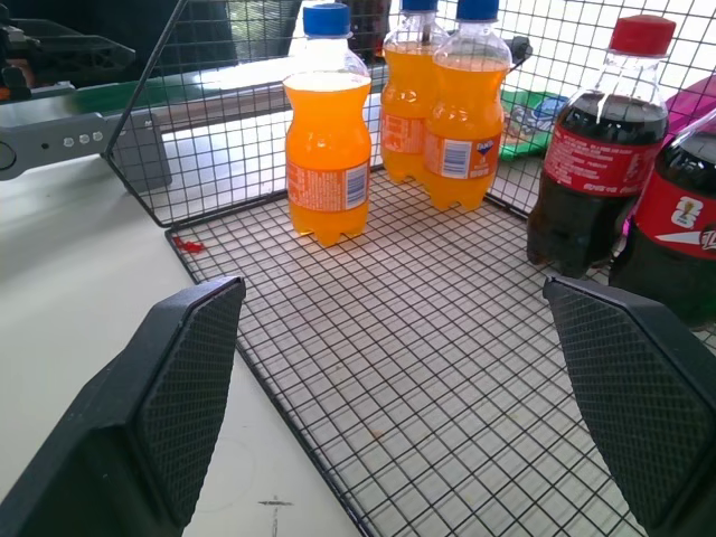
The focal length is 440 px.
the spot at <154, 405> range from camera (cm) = 6.0
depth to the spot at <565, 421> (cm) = 22.3
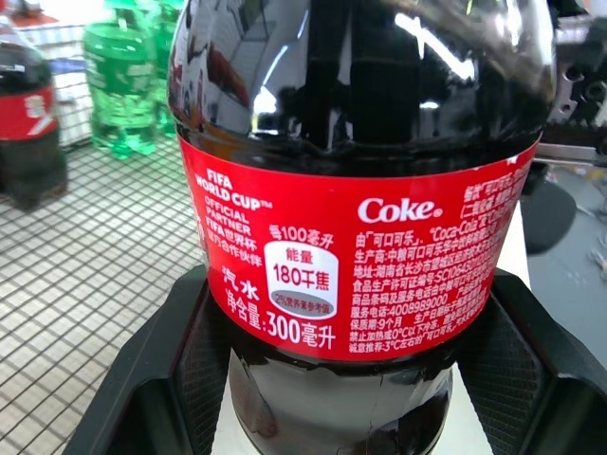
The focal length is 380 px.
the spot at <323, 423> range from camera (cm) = 7.0
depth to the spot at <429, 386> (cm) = 7.1
